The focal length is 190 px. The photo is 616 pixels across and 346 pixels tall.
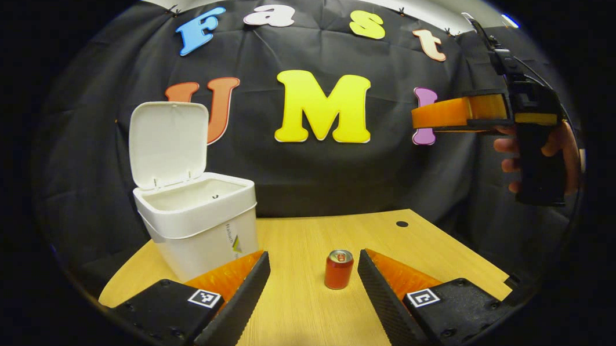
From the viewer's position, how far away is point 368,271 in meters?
0.110

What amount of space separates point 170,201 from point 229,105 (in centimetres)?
41.7

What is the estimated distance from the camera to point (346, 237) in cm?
56.7

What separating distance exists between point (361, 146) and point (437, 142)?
394mm

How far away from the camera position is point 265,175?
24.73 inches

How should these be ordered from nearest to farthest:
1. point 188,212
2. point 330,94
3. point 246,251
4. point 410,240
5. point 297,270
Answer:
point 188,212 < point 246,251 < point 297,270 < point 410,240 < point 330,94

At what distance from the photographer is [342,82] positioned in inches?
23.52

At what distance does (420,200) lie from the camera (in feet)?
2.461

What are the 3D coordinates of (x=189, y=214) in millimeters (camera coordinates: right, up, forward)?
(-159, -61, 207)

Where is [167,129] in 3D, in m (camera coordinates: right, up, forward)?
(-0.293, 0.104, 0.294)

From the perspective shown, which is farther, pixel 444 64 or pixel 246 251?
pixel 444 64

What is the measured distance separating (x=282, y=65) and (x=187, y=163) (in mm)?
497

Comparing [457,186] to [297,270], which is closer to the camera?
[297,270]

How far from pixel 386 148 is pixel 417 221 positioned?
0.364 meters

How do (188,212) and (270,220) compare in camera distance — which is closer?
(188,212)

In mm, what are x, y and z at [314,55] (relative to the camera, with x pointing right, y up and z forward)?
(16, 506, 570)

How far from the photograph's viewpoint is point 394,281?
0.280 ft

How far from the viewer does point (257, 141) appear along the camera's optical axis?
1.978ft

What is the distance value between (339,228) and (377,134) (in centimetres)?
41.8

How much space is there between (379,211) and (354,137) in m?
0.376

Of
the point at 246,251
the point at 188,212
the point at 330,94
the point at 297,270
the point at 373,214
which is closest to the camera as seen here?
the point at 188,212

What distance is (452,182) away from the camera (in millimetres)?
724

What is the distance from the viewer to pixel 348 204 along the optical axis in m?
0.712
